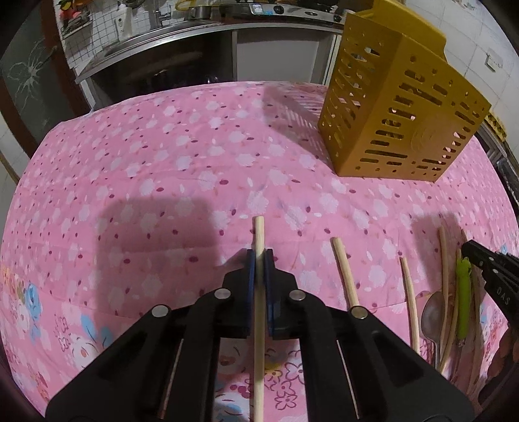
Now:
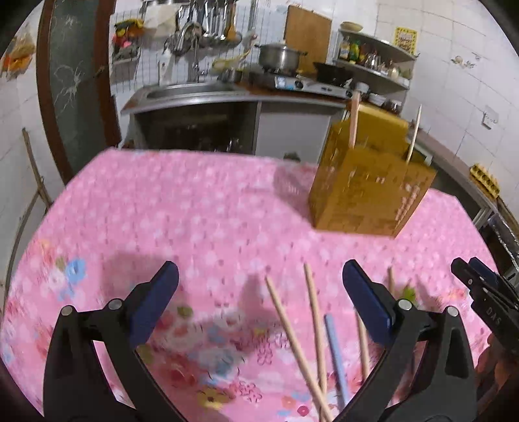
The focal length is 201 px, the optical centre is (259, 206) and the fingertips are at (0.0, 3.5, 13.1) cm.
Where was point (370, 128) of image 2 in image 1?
[406, 28]
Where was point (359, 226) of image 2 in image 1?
[398, 169]
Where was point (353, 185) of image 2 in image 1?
[400, 105]
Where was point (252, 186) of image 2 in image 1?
[232, 118]
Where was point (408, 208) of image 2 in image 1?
[460, 143]
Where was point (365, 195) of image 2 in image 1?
[414, 122]
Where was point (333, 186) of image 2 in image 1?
[372, 104]
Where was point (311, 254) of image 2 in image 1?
[340, 220]
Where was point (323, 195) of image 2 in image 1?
[349, 120]
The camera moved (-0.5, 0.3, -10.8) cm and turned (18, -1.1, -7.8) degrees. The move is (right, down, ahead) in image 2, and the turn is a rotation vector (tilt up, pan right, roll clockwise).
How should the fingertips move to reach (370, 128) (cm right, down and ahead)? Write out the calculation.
In image 1: (406, 28)
Lens distortion: too large to triangulate
Depth ~ 23.6 cm
Right of the camera ~ 15.7 cm
Down from the camera ~ -11.1 cm
From the fingertips = (right, down, depth) - fingertips = (15.7, -11.1, 23.6) - (0.0, 3.5, 13.1) = (15.7, -14.6, 10.5) cm
Would closing now pinch that exact spot? no
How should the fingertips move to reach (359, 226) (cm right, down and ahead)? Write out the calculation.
In image 1: (398, 169)
Lens distortion: too large to triangulate
Depth ~ 26.3 cm
Right of the camera ~ 14.5 cm
Down from the camera ~ 2.9 cm
From the fingertips = (right, down, depth) - fingertips = (14.5, 2.9, 26.3) - (0.0, 3.5, 13.1) = (14.5, -0.6, 13.2) cm
Would closing now pinch that exact spot? no
